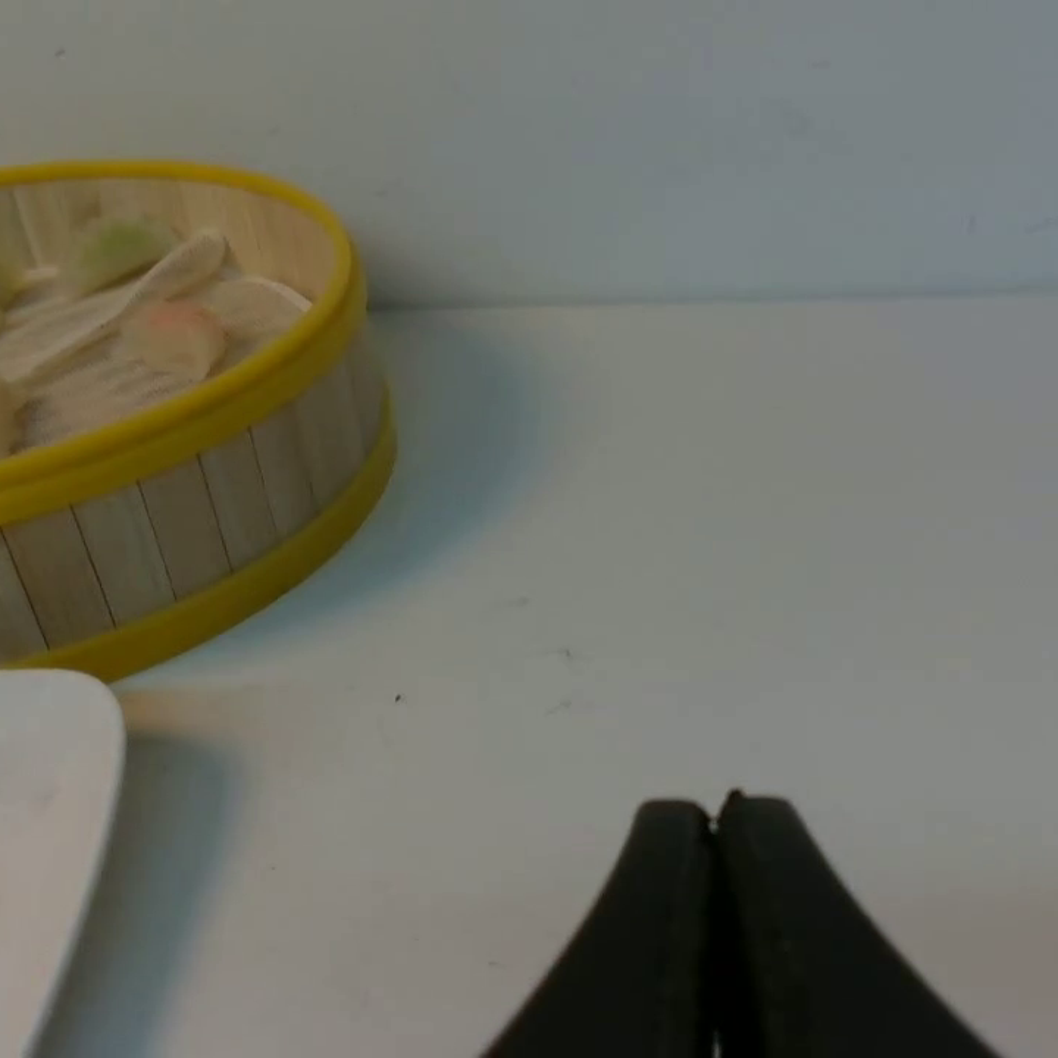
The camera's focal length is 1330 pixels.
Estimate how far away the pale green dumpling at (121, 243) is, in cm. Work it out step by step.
Actual size ≈ 4.7 cm
Opposite edges: (60, 270), (166, 224)
Apparent size = √((166 - 60)² + (270 - 224)²) = 116 px
Depth = focal length × actual size / apparent size = 1330 × 4.7 / 116 = 53.9 cm
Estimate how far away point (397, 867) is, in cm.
31.8
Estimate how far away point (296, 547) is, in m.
0.419
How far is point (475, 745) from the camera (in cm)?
35.4
